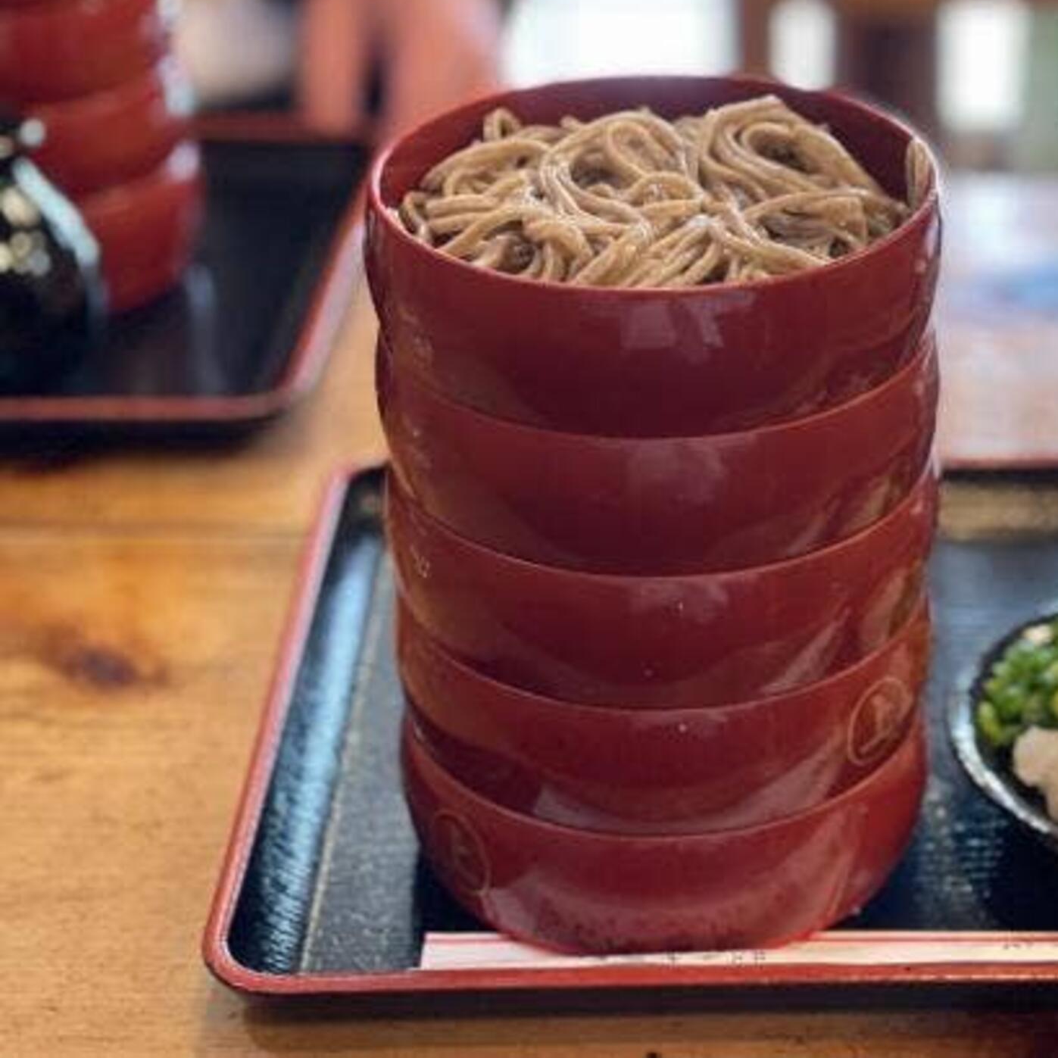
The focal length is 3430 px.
For a 5 cm opening, is the stack of red lacquer bowls at x=658, y=562 narrow enough? Reply YES or NO. Answer: NO
length the red lacquer bowl at x=660, y=328 please
[cm] Answer: I'd put the red lacquer bowl at x=660, y=328 at 11.9 cm.
If you measured straight from the red lacquer bowl at x=660, y=328 to the paper chopstick wrapper at x=917, y=953 with a ruler, what would you get, in cm? Answer: Approximately 17.2 cm.
How long is the stack of red lacquer bowls at x=658, y=562, in cm? Answer: Roughly 19.4 cm.
Between the stack of red lacquer bowls at x=658, y=562 and the soba noodles at x=655, y=199, what's the distance, in cm? Answer: Looks like 8.5 cm.
